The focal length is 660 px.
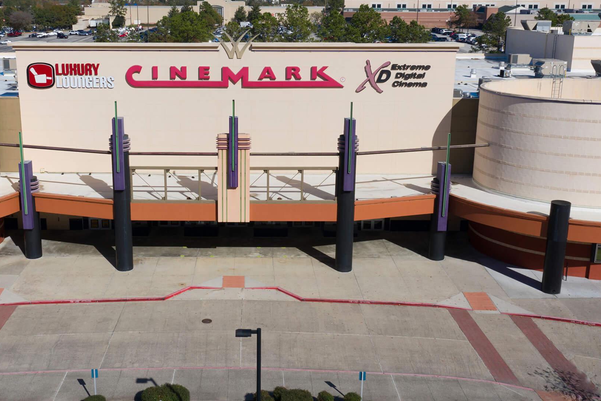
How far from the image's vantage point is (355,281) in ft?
114

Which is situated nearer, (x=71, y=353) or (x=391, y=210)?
(x=71, y=353)

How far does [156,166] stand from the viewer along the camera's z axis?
3892 centimetres

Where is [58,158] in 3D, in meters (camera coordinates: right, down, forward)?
(-14.59, -2.51, 38.67)

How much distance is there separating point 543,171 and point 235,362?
19.3 metres

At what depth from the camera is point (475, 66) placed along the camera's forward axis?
55.5 metres

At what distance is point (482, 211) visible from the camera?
3539 cm

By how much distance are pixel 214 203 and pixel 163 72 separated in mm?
8970

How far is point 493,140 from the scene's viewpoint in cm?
3751

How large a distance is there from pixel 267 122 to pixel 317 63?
14.6 ft

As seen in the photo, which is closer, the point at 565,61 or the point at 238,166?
the point at 238,166

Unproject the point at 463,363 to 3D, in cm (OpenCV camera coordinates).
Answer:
(653, 657, 2759)

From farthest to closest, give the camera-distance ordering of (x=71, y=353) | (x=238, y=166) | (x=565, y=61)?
(x=565, y=61), (x=238, y=166), (x=71, y=353)

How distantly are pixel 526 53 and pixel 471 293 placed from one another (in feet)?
116

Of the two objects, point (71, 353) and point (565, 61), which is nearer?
point (71, 353)

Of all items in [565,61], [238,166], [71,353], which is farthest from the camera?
[565,61]

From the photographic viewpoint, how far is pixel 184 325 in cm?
2952

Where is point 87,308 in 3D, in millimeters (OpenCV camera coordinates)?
(-10096, 5115, 30751)

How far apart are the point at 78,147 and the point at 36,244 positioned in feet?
21.0

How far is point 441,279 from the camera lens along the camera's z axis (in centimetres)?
3527

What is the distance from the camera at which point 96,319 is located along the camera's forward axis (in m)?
29.7

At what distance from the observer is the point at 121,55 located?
36.9m

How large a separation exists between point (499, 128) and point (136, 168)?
19.8 m
